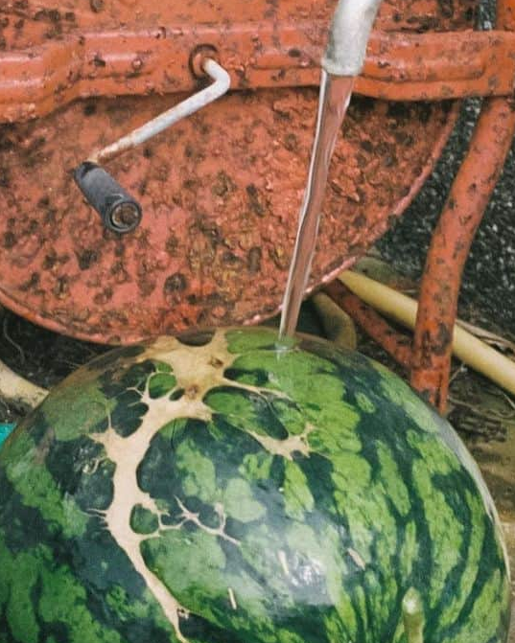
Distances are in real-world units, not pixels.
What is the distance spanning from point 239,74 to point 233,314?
0.41m

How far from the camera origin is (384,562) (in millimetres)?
1618

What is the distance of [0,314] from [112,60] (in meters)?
0.91

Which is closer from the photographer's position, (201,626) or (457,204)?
(201,626)

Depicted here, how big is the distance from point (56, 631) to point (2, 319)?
4.54 ft

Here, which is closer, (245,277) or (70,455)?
(70,455)

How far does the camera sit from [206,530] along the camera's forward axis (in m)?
1.60

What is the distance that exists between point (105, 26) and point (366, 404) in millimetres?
756

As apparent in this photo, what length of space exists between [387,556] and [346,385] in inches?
8.6

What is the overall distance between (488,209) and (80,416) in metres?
1.61

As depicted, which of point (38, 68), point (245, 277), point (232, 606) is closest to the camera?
point (232, 606)

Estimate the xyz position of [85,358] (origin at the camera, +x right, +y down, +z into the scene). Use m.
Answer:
(-0.32, 0.07, 2.95)

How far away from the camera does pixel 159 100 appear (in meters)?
2.27

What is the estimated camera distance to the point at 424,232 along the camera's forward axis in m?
3.36

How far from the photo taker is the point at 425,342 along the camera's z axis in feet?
8.40

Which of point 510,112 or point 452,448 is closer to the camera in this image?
point 452,448

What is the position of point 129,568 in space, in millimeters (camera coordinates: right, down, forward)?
(-130, 252, 1601)

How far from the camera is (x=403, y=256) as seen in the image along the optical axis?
3415 millimetres

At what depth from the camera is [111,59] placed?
7.04 ft

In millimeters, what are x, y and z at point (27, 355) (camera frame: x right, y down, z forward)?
(-427, 62, 2906)

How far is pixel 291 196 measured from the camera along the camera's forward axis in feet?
8.04

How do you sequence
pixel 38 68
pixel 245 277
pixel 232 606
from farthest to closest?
1. pixel 245 277
2. pixel 38 68
3. pixel 232 606

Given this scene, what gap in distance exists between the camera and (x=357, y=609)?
1.59m
